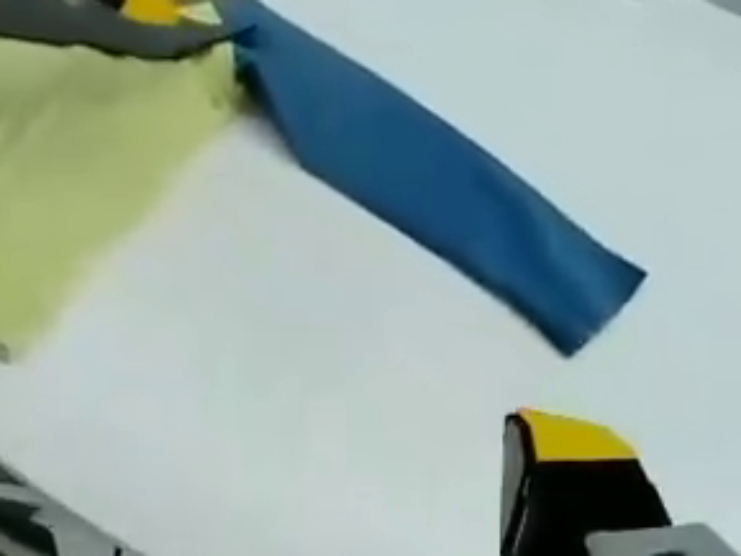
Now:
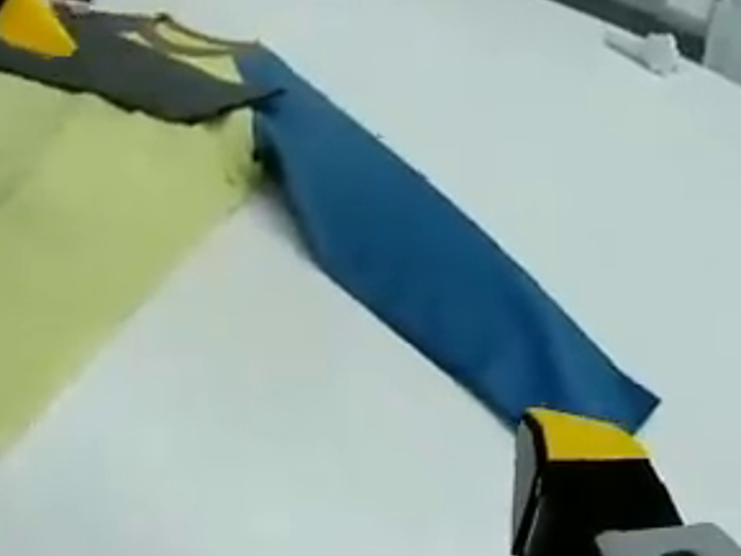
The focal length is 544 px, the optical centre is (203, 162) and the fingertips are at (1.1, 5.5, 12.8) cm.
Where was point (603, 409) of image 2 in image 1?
[589, 282]
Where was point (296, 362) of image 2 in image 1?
[290, 252]
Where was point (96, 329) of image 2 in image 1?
[103, 241]
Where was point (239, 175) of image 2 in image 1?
[224, 98]
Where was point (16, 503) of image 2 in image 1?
[39, 398]
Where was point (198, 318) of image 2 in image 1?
[196, 221]
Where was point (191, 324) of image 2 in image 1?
[189, 226]
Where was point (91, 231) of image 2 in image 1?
[91, 159]
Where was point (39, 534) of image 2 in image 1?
[62, 423]
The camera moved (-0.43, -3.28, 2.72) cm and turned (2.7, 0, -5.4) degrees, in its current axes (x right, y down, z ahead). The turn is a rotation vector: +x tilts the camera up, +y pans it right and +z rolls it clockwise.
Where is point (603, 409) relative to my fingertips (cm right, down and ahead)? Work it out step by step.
In image 1: (589, 282)
Lens distortion: too large to triangulate
Estimated depth: about 20.3 cm
Right of the camera: about 20.8 cm
Down from the camera: about 12.8 cm
Offset = (right, down, depth) - fingertips = (20.8, 12.8, 20.3) - (1.1, 5.5, 12.8) = (19.7, 7.3, 7.5) cm
Between the fingers? no
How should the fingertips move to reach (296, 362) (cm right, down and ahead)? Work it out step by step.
In image 1: (290, 252)
Lens distortion: too large to triangulate
Estimated depth: about 24.2 cm
Right of the camera: about 4.4 cm
Down from the camera: about 9.4 cm
Offset = (right, down, depth) - fingertips = (4.4, 9.4, 24.2) - (1.1, 5.5, 12.8) = (3.3, 3.9, 11.4) cm
Between the fingers? no
